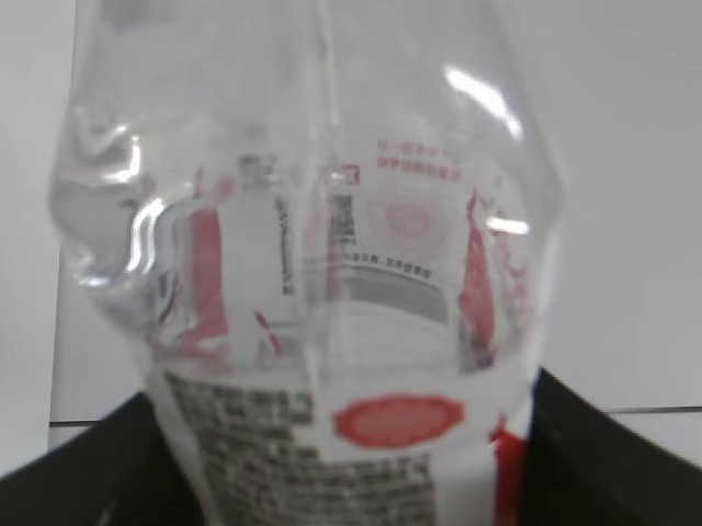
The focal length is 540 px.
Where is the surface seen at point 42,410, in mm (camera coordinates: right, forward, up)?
(-182, 318, -98)

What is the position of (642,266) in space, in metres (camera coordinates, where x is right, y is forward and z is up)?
(0.170, 0.321, -0.014)

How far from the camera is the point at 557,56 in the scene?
0.341 metres

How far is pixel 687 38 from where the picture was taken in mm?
340

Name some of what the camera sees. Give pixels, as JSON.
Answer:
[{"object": "bottle", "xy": [319, 275]}]

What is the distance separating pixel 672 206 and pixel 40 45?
0.400 metres

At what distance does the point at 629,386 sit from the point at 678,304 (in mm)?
57

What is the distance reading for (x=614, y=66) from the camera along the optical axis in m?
0.339

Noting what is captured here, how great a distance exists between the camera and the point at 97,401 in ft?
1.035

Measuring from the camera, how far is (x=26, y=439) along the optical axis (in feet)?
1.037

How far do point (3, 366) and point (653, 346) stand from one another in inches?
14.87

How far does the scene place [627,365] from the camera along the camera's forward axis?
313 mm

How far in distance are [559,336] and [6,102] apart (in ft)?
1.168

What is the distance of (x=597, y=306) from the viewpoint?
1.044 feet

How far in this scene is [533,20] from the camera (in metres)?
0.343
